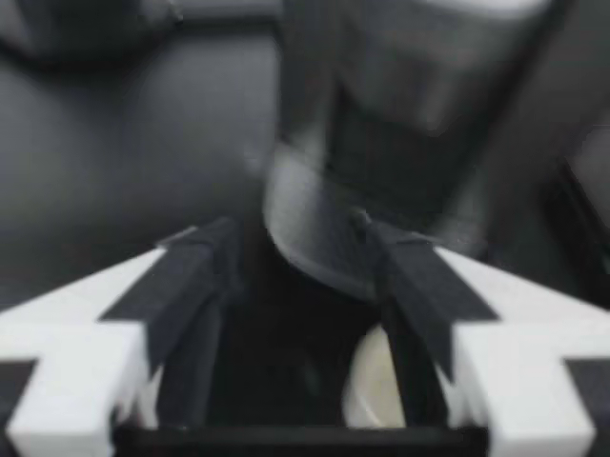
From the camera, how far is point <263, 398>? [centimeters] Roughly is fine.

43 cm.

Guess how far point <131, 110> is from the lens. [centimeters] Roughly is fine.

57 cm.

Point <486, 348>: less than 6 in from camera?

Yes.

